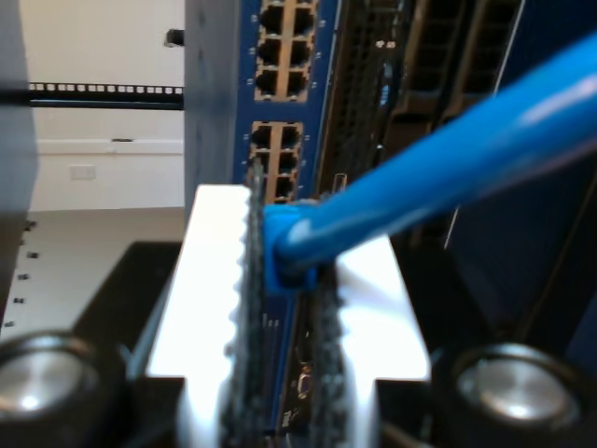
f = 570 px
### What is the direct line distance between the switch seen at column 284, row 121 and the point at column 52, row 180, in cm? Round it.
Best guess: 314cm.

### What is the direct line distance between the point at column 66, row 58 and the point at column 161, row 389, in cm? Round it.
Best guess: 310cm.

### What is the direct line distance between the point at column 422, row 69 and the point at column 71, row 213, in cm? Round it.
Best guess: 325cm.

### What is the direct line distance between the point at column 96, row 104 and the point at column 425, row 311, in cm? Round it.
Best guess: 94cm.

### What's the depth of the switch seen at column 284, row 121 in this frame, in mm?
The depth is 273mm.

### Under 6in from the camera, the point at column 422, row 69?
No

